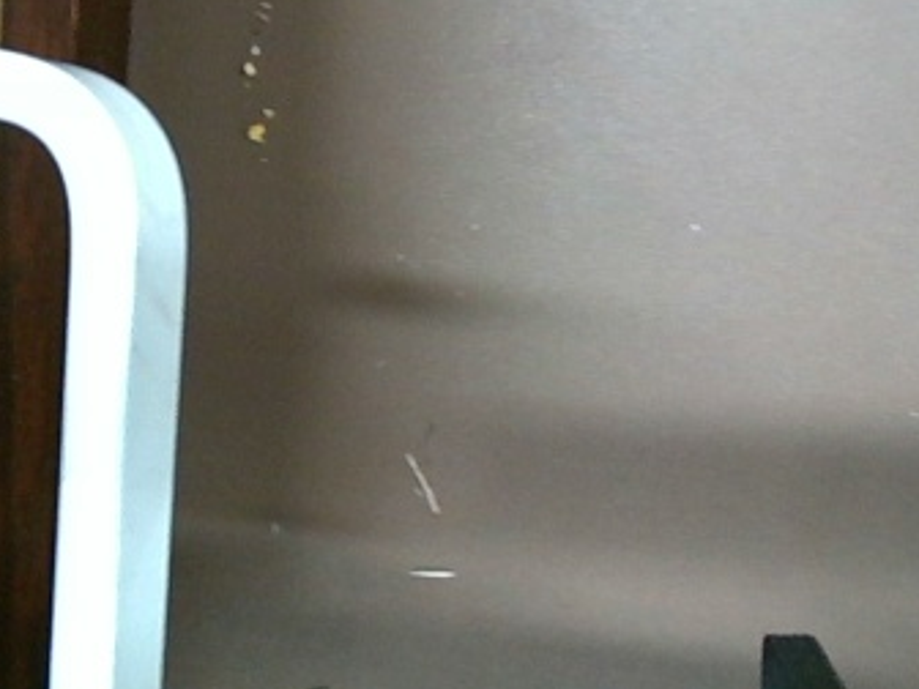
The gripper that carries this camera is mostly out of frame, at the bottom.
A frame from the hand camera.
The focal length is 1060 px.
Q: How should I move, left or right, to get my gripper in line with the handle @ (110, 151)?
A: Left.
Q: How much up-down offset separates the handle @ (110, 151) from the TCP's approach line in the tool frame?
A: Should be 7.8 centimetres up.
